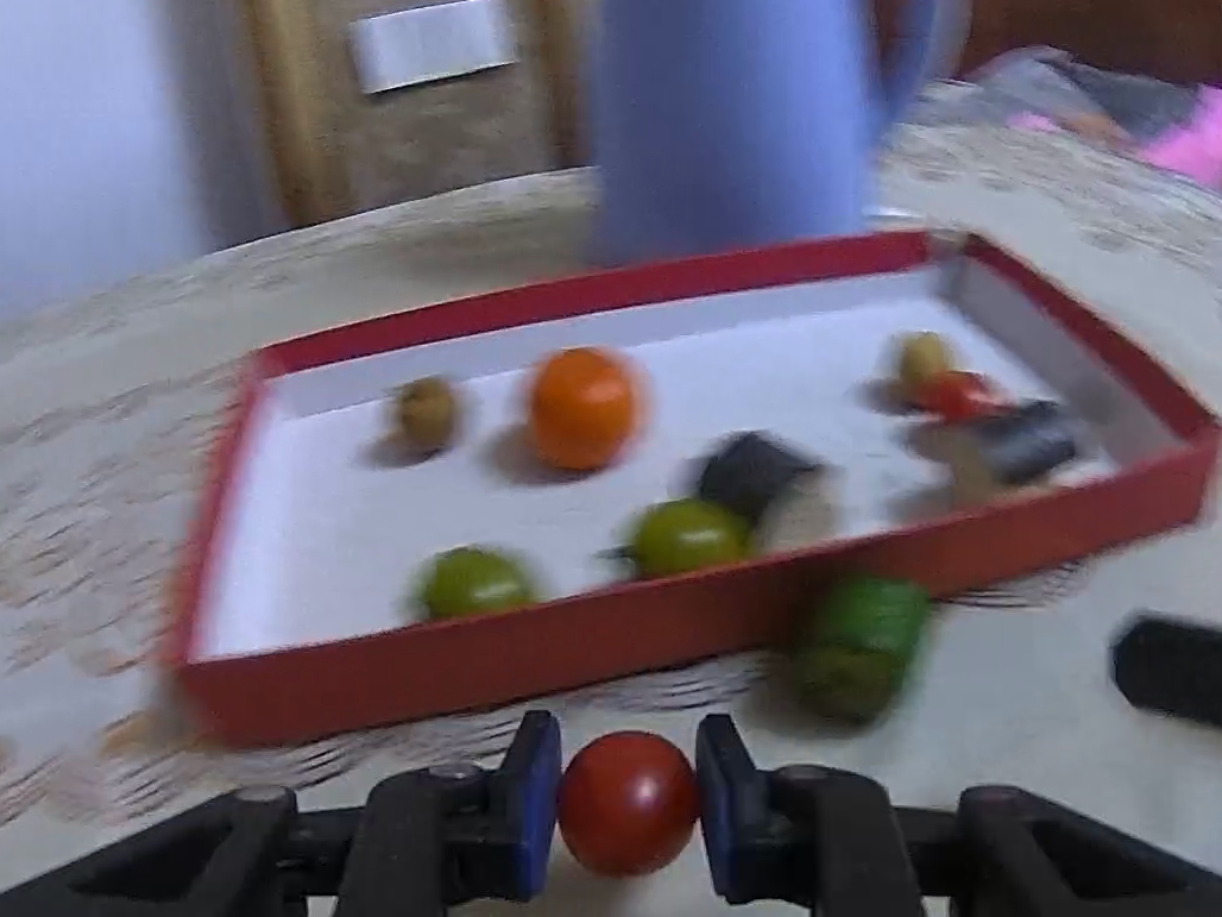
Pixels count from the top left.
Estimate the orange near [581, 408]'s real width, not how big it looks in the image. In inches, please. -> 1.5 in
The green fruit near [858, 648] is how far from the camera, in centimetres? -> 19.4 cm
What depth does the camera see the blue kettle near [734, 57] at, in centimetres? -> 37.1 cm
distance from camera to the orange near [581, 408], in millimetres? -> 284 mm
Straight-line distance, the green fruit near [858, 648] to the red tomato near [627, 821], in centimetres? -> 9.1 cm
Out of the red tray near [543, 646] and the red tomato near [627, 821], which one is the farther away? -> the red tray
